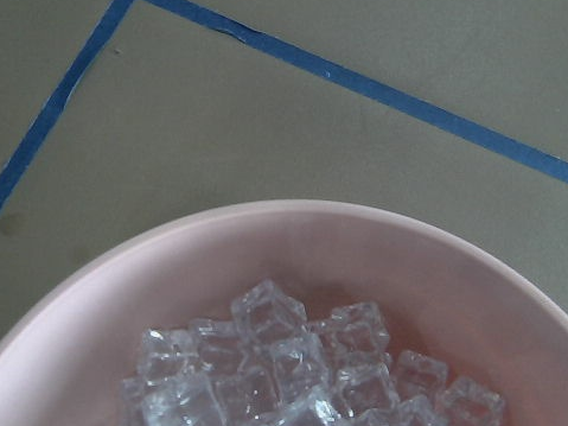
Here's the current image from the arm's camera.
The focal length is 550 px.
From the camera, how far is the spot at (x=37, y=7)? (Unit: centimeters) Number only. 28.9
how far behind the spot at (x=288, y=286), depth-wise, is the spot at (x=378, y=76)? (Unit: centimeters) Number only. 7.3
Tell me the distance from the viewpoint to the spot at (x=352, y=146). (Unit: centimeters) Number only. 27.3
depth of the spot at (x=332, y=178)
(Unit: centimeters) Number only. 26.8
Depth estimate for the spot at (x=372, y=399), please. (Unit: centimeters) Number only. 19.8
Is distance camera to the spot at (x=485, y=20) smaller than 20cm? No
The spot at (x=288, y=286) is how far from the spot at (x=352, y=146)? (Unit: centimeters) Number only. 9.3
